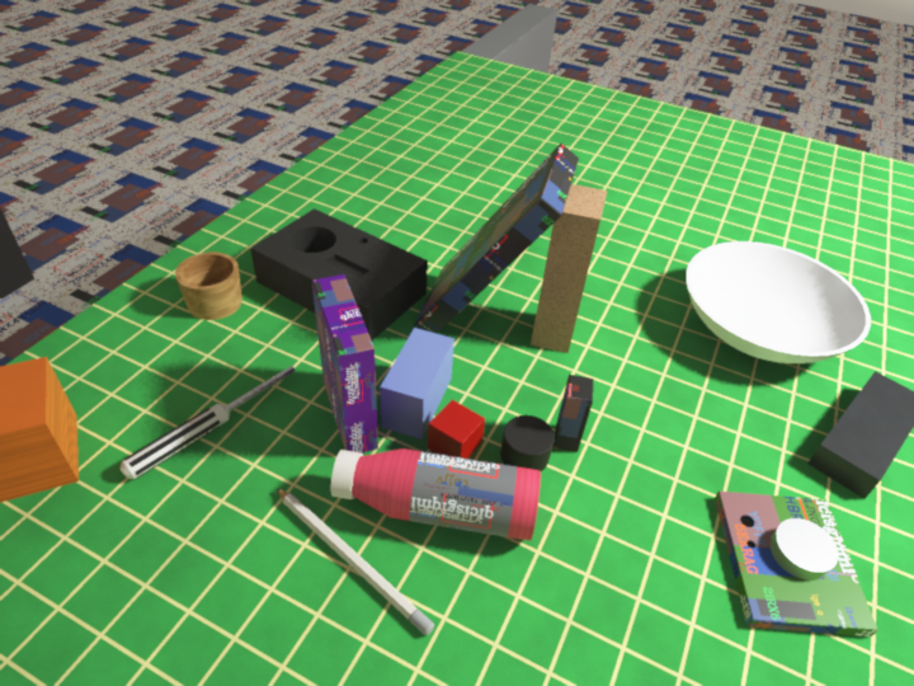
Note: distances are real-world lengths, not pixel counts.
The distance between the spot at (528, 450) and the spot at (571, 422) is 1.5 inches.
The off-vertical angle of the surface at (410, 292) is 0 deg.
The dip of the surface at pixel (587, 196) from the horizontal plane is 0 deg.
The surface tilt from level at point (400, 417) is 90 deg.
